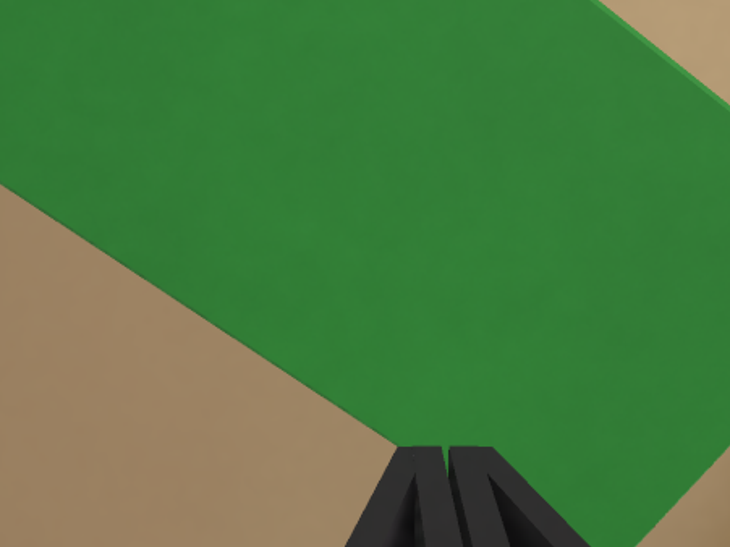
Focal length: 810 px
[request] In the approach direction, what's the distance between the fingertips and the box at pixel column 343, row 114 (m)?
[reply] 0.02 m
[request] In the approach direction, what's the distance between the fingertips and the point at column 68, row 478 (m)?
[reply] 0.05 m
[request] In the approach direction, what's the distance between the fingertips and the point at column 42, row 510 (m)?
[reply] 0.05 m
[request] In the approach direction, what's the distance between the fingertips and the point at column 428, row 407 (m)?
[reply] 0.02 m
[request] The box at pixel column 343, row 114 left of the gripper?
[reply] yes
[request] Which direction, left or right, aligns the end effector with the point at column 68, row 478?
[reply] left
